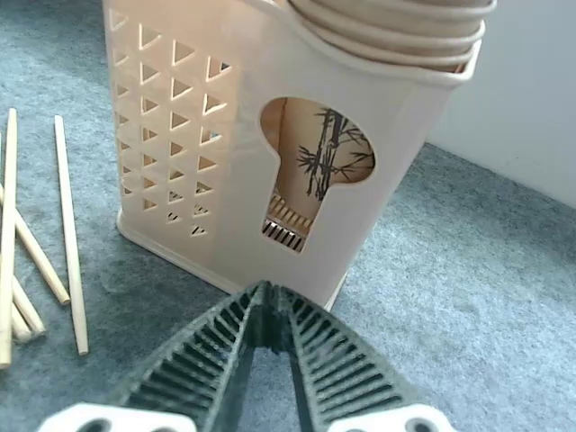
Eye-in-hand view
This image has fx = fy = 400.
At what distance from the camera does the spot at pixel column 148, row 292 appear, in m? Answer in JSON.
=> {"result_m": 0.222}
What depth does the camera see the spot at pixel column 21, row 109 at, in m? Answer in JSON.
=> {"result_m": 0.301}
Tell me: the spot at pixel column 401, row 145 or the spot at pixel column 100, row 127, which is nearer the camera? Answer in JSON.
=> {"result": "spot at pixel column 401, row 145"}
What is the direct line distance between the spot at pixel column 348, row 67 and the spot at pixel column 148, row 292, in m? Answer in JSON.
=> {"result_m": 0.161}
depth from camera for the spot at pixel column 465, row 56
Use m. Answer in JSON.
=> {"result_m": 0.132}
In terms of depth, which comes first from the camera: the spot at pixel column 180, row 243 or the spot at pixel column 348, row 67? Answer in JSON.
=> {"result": "spot at pixel column 348, row 67"}
